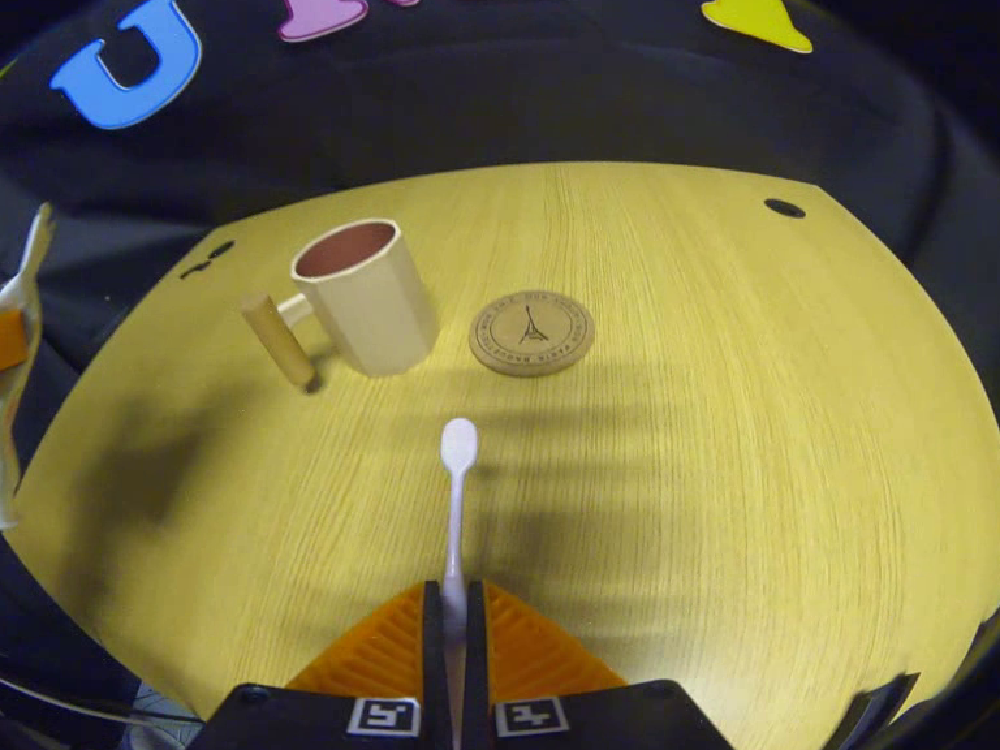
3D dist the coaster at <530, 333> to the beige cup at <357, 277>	13.0 cm
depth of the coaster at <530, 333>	29.3 cm
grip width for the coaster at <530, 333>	9.0 cm
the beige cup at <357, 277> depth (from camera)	24.1 cm
